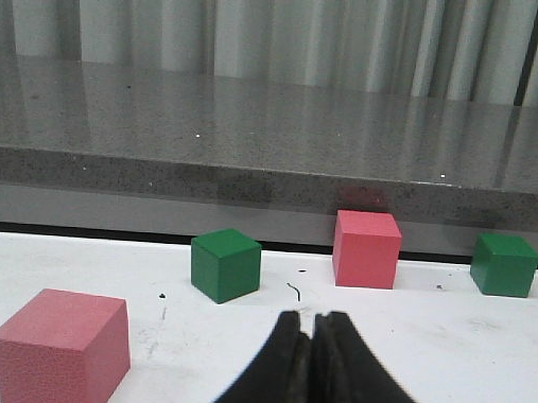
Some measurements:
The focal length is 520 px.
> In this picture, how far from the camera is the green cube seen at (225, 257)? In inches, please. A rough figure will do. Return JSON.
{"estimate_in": 18}
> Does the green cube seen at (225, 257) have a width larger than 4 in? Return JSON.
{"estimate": false}
